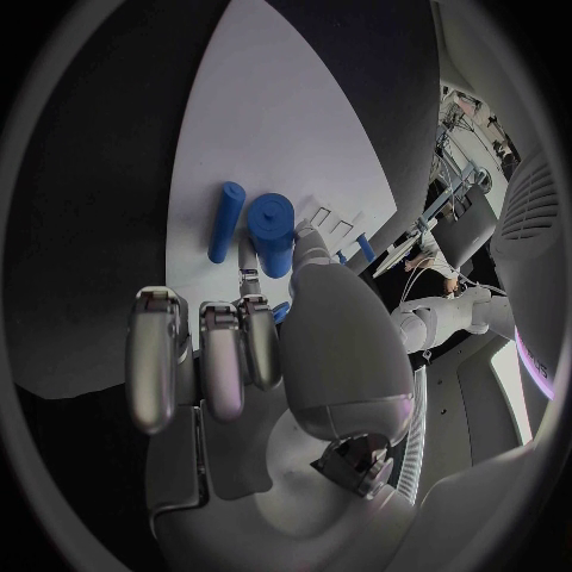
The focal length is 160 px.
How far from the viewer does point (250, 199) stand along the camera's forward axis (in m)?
0.11

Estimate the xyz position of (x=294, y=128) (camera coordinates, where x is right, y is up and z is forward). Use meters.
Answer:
(0.008, 0.078, 0.082)

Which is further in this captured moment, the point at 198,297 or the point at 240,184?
the point at 198,297

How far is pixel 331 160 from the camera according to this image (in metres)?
0.12

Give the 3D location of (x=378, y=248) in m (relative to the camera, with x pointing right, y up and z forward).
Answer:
(0.342, 0.105, 0.502)

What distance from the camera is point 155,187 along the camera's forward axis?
69 mm

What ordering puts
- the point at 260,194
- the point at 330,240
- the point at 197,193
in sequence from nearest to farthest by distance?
1. the point at 197,193
2. the point at 260,194
3. the point at 330,240

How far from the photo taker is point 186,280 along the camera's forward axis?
136 millimetres

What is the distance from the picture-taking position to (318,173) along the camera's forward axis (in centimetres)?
12.1

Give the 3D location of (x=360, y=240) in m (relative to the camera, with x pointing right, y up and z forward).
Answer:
(0.143, 0.066, 0.266)

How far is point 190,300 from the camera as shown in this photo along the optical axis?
163 mm

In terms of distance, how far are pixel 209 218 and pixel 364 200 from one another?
195 millimetres

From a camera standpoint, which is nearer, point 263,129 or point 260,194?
point 263,129

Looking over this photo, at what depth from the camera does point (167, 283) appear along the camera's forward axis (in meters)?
0.12

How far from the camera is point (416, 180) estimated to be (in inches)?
9.23

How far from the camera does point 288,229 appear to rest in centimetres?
10.9

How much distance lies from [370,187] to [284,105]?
6.18 inches

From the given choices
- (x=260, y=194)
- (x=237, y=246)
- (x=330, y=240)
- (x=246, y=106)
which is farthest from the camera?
(x=330, y=240)

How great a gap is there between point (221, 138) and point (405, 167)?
0.27 metres

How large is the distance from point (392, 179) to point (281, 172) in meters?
0.20

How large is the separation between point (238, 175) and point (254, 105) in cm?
3.6

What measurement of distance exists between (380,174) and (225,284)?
8.72 inches

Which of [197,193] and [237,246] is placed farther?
[237,246]
